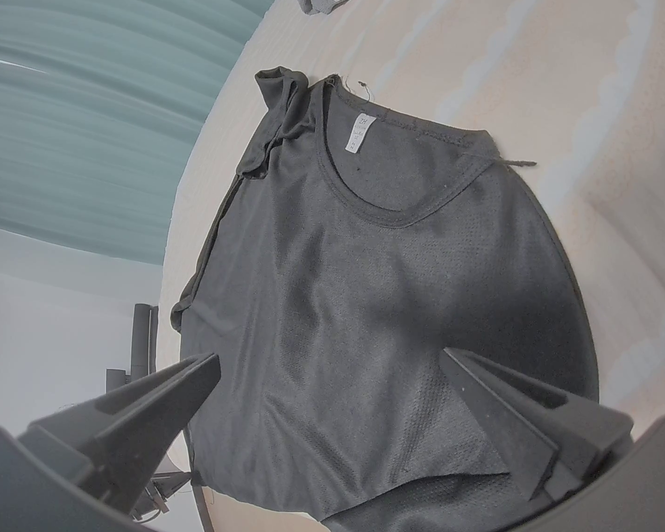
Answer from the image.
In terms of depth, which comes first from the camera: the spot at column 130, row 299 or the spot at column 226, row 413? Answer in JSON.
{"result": "spot at column 226, row 413"}
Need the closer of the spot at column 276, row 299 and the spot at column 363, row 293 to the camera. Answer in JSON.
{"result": "spot at column 363, row 293"}
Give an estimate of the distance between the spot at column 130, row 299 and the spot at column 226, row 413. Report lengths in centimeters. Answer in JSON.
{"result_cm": 241.2}
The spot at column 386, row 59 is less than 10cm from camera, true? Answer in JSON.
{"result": false}
